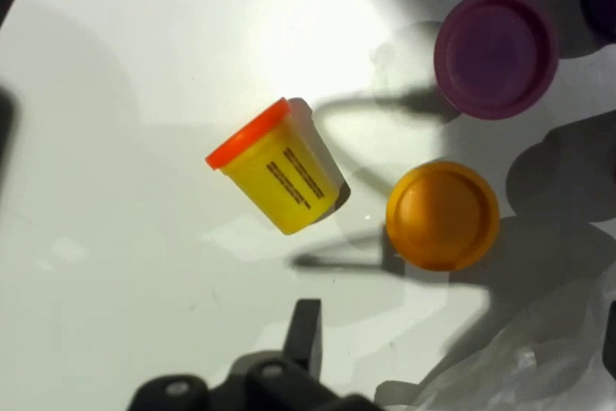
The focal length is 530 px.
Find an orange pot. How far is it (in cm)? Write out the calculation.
Pixel: (443, 217)
Endpoints: (386, 216), (499, 216)
Apparent size = 499 - 386 = 113 px
Actual size ~ 5.1 cm
Depth = focal length * actual size / apparent size = 530 * 5.1 / 113 = 23.9 cm
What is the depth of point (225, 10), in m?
0.274
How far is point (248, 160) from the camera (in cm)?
25.1
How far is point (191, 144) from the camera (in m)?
0.298
